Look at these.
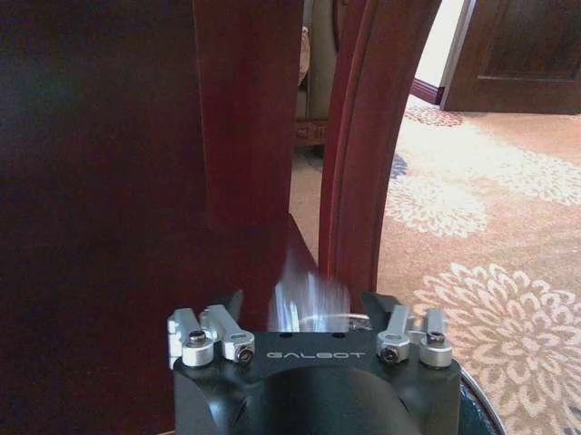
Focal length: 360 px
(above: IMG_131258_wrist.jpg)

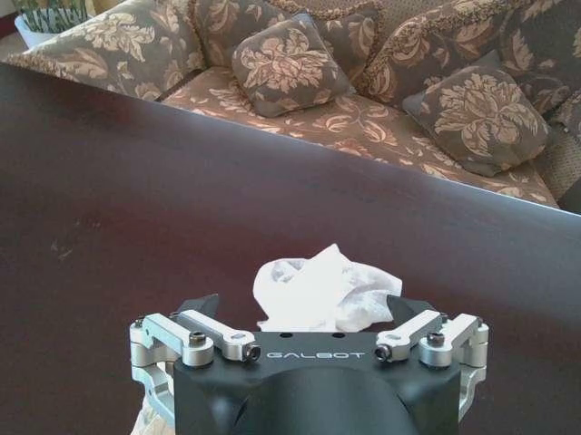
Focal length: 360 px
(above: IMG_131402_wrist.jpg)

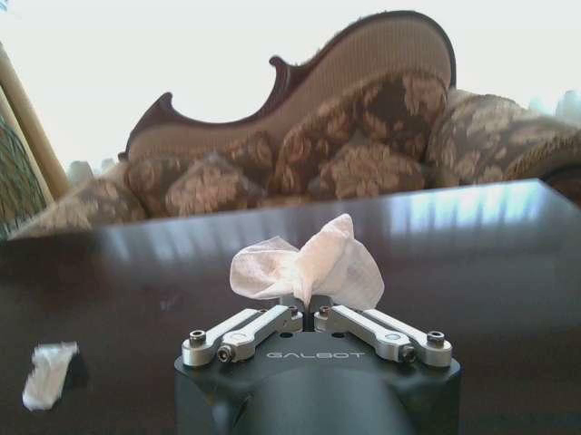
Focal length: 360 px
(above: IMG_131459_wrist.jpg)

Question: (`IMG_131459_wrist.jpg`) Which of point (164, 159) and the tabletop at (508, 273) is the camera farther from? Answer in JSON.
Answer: {"answer": "point (164, 159)"}

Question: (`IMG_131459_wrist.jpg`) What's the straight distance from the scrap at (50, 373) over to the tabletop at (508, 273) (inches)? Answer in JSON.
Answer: {"answer_in": 18.6}

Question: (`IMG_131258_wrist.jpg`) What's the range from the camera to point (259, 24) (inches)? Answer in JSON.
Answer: {"answer_in": 23.6}

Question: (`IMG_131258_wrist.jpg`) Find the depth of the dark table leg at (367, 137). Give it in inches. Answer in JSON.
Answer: {"answer_in": 13.9}

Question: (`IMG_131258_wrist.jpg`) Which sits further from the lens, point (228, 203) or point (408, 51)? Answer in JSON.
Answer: {"answer": "point (228, 203)"}

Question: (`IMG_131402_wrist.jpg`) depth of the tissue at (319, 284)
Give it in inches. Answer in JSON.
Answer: {"answer_in": 10.5}

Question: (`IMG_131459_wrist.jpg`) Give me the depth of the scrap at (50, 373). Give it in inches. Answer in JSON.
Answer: {"answer_in": 12.7}

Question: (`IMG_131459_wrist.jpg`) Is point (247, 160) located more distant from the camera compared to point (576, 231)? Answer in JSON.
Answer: {"answer": true}

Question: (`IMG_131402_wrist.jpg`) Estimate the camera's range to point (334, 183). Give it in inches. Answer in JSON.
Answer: {"answer_in": 15.3}

